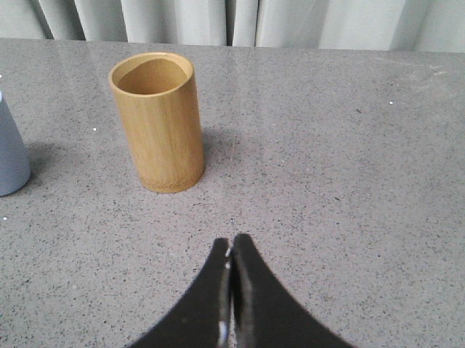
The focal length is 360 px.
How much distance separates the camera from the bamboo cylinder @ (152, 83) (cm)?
approx. 37.6 cm

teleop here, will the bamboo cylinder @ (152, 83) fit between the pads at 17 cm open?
yes

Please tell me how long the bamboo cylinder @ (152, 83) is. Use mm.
approx. 144 mm

